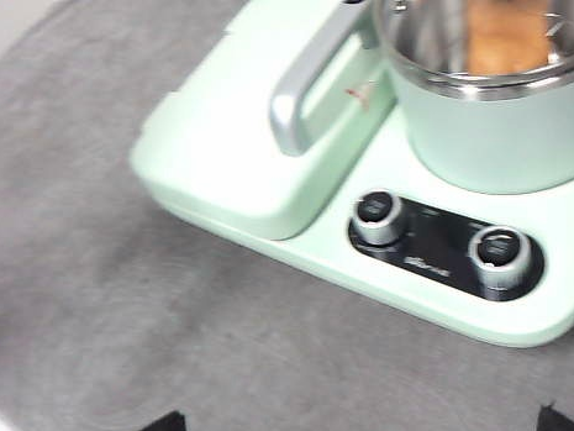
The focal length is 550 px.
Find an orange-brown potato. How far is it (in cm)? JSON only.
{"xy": [506, 37], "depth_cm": 31.9}
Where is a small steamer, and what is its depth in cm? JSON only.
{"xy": [522, 130], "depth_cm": 31.7}
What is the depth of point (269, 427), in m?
0.391
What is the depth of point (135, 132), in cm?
61.0
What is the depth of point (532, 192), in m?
0.361
